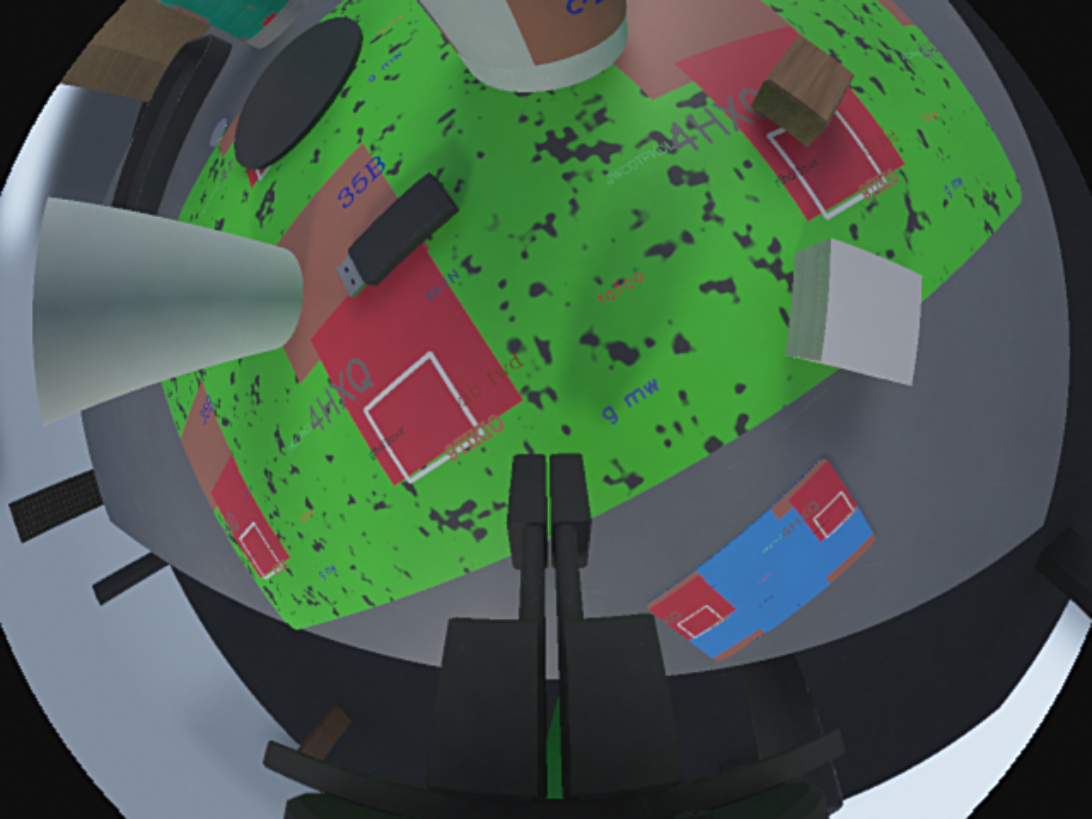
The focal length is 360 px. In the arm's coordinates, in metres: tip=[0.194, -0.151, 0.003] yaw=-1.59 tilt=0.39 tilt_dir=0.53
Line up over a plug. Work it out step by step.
Plug: at (396, 234)
Spot straight below the gripper: (558, 460)
Gap right in the picture ≈ -0.051 m
Gap up in the picture ≈ 0.077 m
Picture right, in the arm's axes = (cos(yaw), sin(yaw)) = (cos(-1.59), sin(-1.59)) = (-0.019, -1.000)
Picture up, in the arm's axes = (-sin(yaw), cos(yaw)) = (1.000, -0.019)
Move = gap right × picture right + gap up × picture up = -0.051 × (-0.019, -1.000) + 0.077 × (1.000, -0.019) = (0.078, 0.050) m
New position = tip + move = (0.194, -0.151) + (0.078, 0.050) = (0.272, -0.101) m
Distance to move = √(0.078² + 0.050²) = 0.093 m
Lined up already (within 0.02 m)? 0.093 ≥ 0.02, so no
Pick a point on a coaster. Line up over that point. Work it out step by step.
Coaster: at (299, 96)
Spot straight below the gripper: (558, 460)
Gap right in the picture ≈ -0.125 m
Gap up in the picture ≈ 0.176 m
Picture right, in the arm's axes = (cos(yaw), sin(yaw)) = (cos(-1.59), sin(-1.59)) = (-0.019, -1.000)
Picture up, in the arm's axes = (-sin(yaw), cos(yaw)) = (1.000, -0.019)
Move = gap right × picture right + gap up × picture up = -0.125 × (-0.019, -1.000) + 0.176 × (1.000, -0.019) = (0.178, 0.122) m
New position = tip + move = (0.194, -0.151) + (0.178, 0.122) = (0.372, -0.029) m
Distance to move = √(0.178² + 0.122²) = 0.216 m
Lined up already (within 0.02 m)? 0.216 ≥ 0.02, so no
